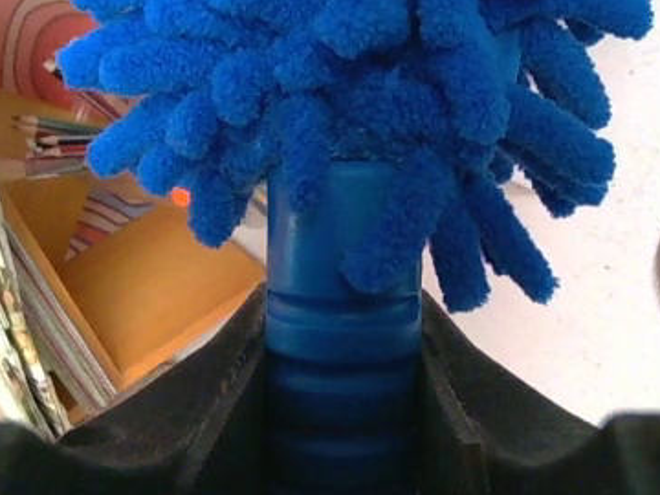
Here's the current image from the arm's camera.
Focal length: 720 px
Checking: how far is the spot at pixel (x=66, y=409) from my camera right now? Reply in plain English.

The depth of the spot at pixel (x=66, y=409) is 433 millimetres.

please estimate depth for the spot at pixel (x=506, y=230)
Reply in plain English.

The depth of the spot at pixel (x=506, y=230) is 109 millimetres.

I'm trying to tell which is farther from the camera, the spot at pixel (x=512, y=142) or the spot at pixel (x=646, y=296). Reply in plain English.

Of the pair the spot at pixel (x=512, y=142) and the spot at pixel (x=646, y=296), the one farther out is the spot at pixel (x=646, y=296).

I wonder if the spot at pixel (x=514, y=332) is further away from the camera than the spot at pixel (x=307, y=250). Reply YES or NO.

YES

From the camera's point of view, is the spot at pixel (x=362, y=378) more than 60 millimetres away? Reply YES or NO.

YES

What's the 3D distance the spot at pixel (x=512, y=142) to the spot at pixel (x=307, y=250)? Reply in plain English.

The actual distance between the spot at pixel (x=512, y=142) and the spot at pixel (x=307, y=250) is close to 33 millimetres.

